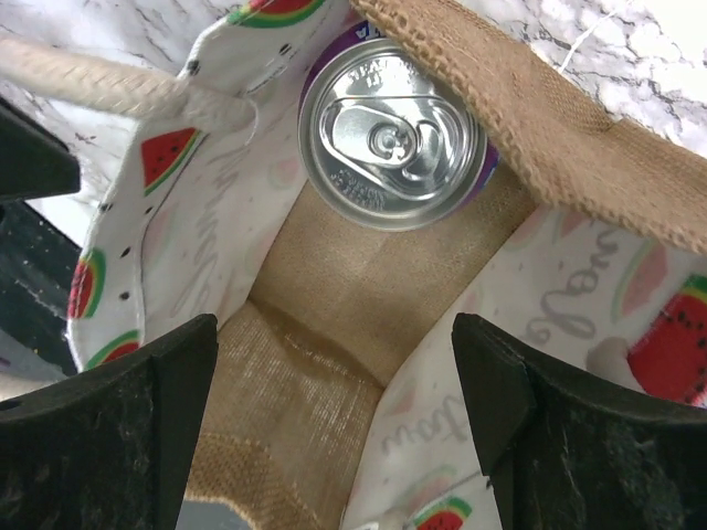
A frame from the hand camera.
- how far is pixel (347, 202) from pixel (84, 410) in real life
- About 8.6 cm
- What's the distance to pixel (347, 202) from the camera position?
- About 13.3 cm
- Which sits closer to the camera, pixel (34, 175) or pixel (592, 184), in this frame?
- Pixel (592, 184)
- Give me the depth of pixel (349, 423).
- About 25.2 cm
